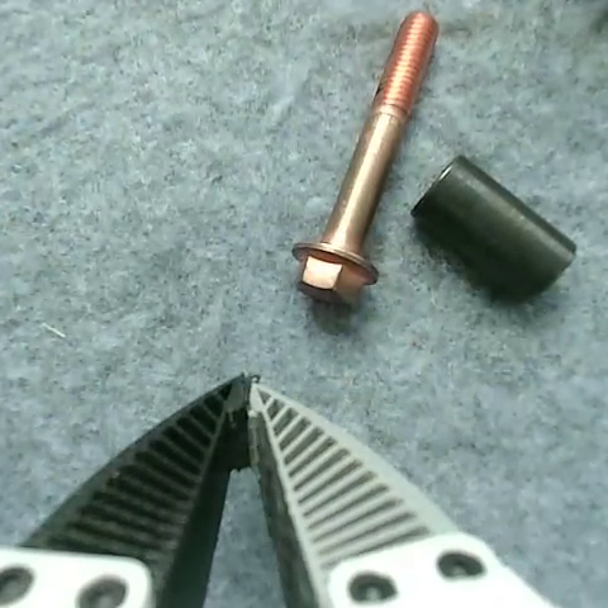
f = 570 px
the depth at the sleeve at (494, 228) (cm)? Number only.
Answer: 13
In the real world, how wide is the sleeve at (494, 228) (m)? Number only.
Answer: 0.02
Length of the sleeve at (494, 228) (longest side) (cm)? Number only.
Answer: 3
